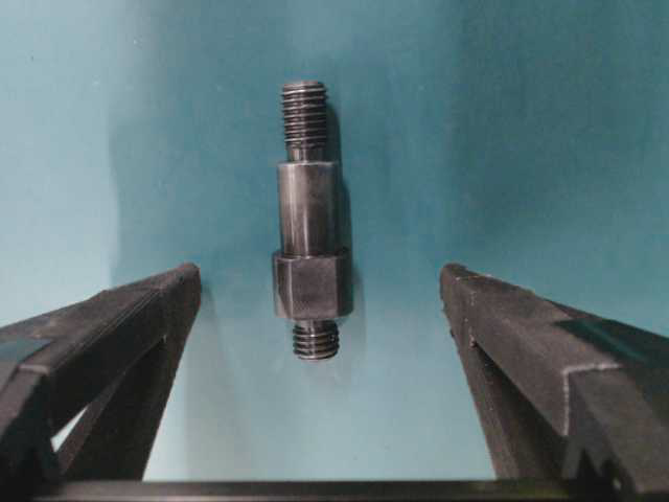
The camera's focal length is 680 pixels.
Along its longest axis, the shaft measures 6.4 cm.
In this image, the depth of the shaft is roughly 15.6 cm.
